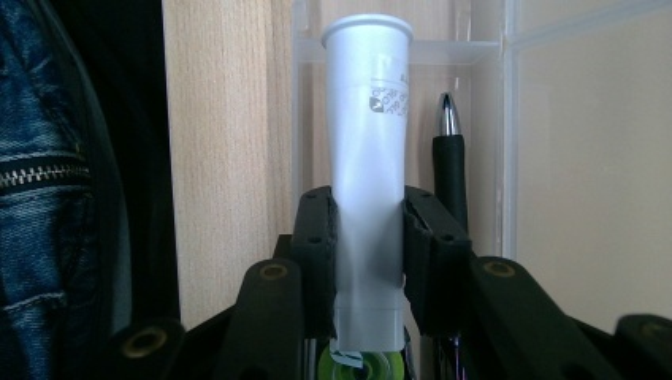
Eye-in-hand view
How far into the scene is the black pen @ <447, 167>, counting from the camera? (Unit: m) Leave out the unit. 0.125
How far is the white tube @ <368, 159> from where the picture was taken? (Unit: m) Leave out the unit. 0.082
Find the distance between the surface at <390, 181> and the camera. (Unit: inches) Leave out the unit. 3.3
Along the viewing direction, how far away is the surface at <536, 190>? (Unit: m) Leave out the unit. 0.137
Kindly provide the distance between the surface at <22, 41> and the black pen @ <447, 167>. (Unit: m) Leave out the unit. 0.200
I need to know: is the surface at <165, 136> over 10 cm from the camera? Yes
